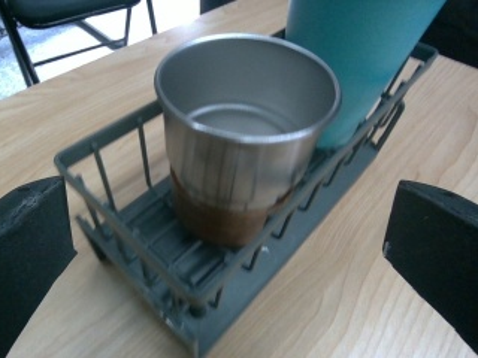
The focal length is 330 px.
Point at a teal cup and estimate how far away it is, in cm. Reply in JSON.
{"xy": [363, 33], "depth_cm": 15.7}
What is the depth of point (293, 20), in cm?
18.3
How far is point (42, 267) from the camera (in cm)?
7.5
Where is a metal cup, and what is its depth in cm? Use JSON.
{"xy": [248, 93], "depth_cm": 18.0}
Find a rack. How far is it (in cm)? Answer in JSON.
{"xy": [169, 275], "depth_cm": 11.1}
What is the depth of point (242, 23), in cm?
45.5
